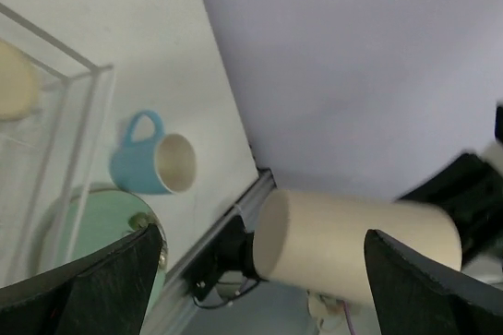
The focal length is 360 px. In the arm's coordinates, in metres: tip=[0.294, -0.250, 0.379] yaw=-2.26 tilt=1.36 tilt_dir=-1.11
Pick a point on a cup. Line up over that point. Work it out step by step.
Cup: at (154, 165)
Going straight down, the gripper lands: left of the picture
Gap right in the picture ≈ 0.182 m
Gap up in the picture ≈ 0.114 m
Picture right, in the arm's axes = (cos(yaw), sin(yaw)) = (cos(-2.26), sin(-2.26)) = (-0.636, -0.772)
Picture up, in the arm's axes = (-sin(yaw), cos(yaw)) = (0.772, -0.636)
Move = gap right · picture right + gap up · picture up = 0.182 · (-0.636, -0.772) + 0.114 · (0.772, -0.636) = (-0.028, -0.213) m
New position = tip + move = (0.294, -0.250) + (-0.028, -0.213) = (0.266, -0.463) m
Length of the move = √((-0.028)² + (-0.213)²) = 0.215 m
Lined up before moving (within 0.02 m)? 0.215 ≥ 0.02, so no
